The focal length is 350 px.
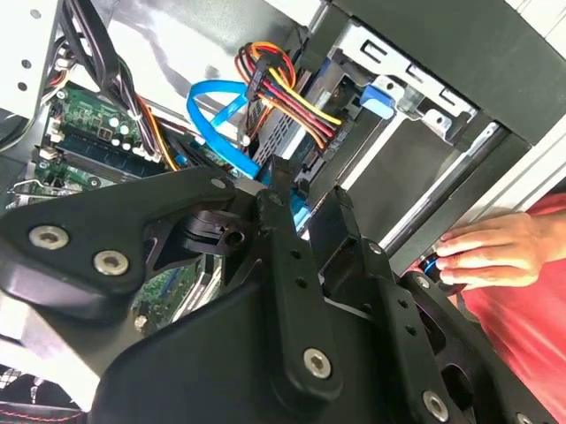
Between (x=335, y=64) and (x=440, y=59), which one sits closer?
(x=440, y=59)

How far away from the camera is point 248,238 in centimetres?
11.4

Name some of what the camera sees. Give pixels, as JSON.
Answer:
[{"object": "red-yellow power cable", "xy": [292, 83]}]

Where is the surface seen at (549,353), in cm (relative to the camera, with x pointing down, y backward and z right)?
(24.0, -57.9, 44.8)

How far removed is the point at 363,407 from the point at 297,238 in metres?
0.044

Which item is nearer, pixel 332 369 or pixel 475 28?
pixel 332 369

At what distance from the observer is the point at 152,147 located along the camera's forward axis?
271mm

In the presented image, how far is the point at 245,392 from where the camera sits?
2.37 inches

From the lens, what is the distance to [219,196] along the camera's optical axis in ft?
0.354

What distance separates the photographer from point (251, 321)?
0.074 m

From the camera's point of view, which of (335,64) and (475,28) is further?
(335,64)

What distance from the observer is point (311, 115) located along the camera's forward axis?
0.174m

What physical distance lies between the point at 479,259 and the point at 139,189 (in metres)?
0.421

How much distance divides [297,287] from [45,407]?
13.22 inches

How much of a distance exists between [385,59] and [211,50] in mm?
190

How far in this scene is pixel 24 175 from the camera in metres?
0.314

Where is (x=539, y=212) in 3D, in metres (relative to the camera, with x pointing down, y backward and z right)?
(0.003, -0.483, 0.359)

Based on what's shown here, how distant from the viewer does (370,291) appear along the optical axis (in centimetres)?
9.8
